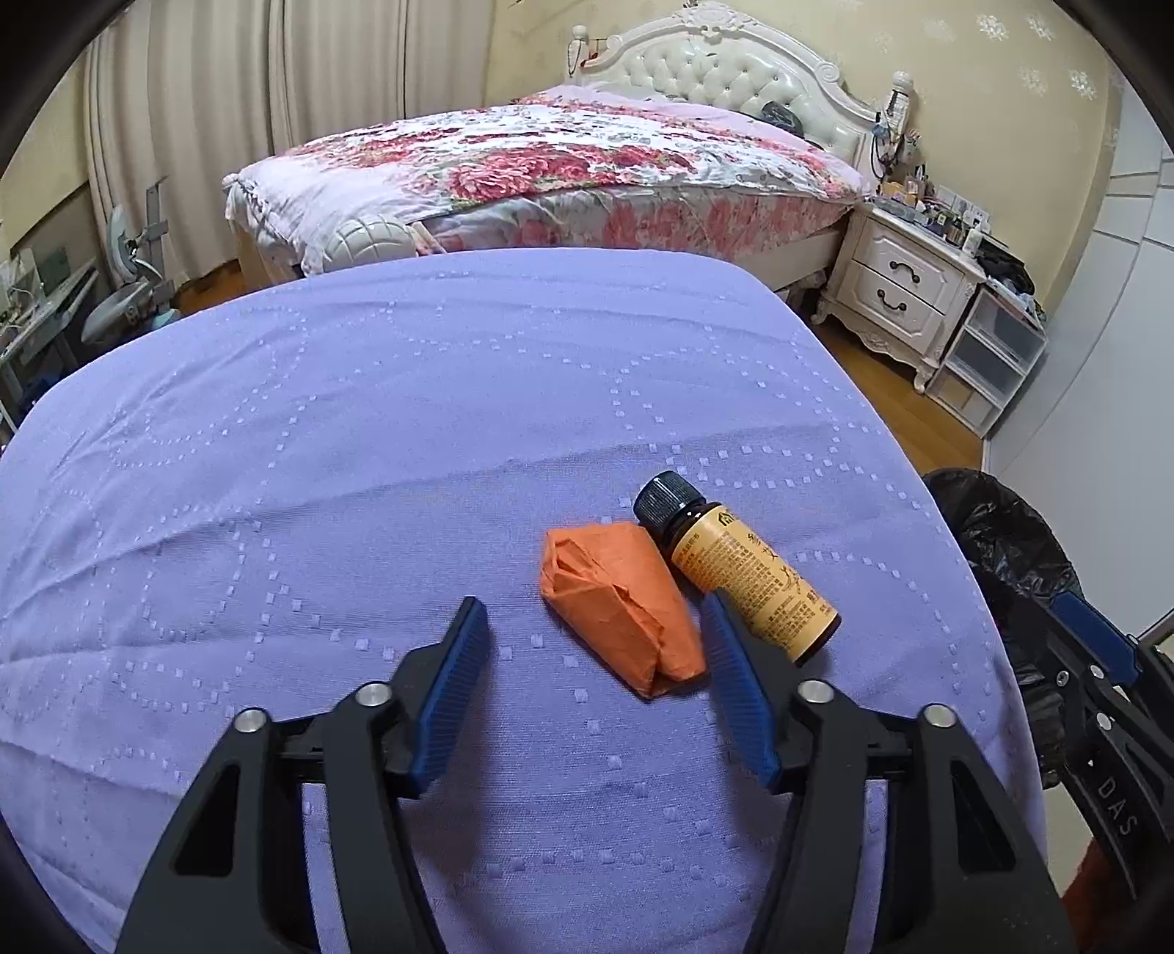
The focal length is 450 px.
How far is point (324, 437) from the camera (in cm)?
16.2
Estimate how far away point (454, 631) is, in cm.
10.1
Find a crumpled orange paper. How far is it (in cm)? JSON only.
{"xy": [621, 606], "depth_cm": 11.2}
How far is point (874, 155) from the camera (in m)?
1.164
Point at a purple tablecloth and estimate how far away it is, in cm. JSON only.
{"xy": [367, 455], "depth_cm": 15.7}
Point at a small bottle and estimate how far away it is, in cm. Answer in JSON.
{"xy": [742, 568], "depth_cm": 11.7}
